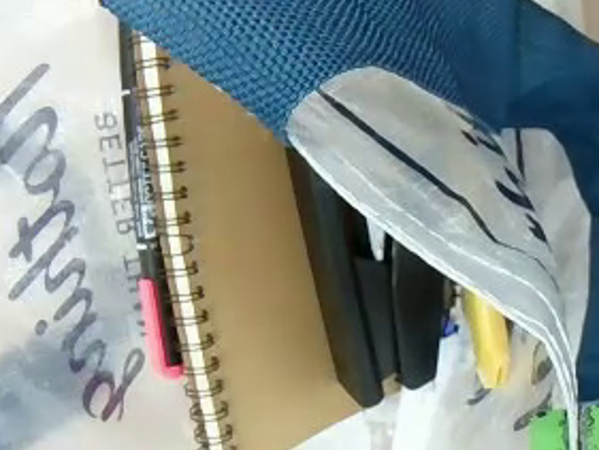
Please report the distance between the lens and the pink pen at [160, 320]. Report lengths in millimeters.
279 mm or so.
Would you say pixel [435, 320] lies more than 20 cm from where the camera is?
yes
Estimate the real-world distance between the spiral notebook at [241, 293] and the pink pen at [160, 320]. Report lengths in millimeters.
Looks like 32 mm.
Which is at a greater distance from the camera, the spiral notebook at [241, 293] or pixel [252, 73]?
The more distant is the spiral notebook at [241, 293].
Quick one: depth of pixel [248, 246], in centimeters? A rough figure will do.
29 cm, roughly.
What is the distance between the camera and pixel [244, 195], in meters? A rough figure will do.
0.28 m.
